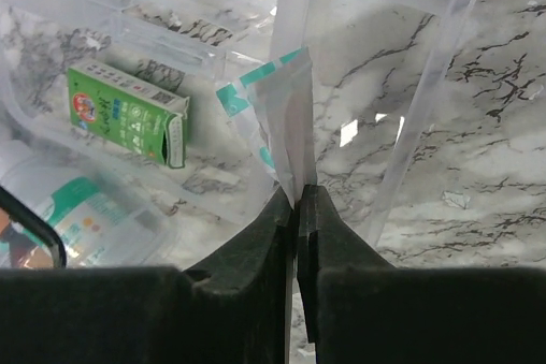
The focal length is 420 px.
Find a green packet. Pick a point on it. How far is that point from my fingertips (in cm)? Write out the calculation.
Where the fingertips would meet: at (300, 192), depth ≈ 14.9 cm
Green packet: at (123, 108), depth ≈ 19.5 cm
Forward = object depth - fingertip depth = 19.5 - 14.9 = 4.6 cm
Right of the fingertips ≈ -8.4 cm
Down from the fingertips ≈ -3.3 cm
Distance = sqrt(forward^2 + right^2 + down^2) = sqrt(4.6^2 + (-8.4)^2 + (-3.3)^2) = 10.1 cm
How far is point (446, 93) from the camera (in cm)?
16.2
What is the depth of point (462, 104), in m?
0.161
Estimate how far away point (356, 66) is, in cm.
17.0
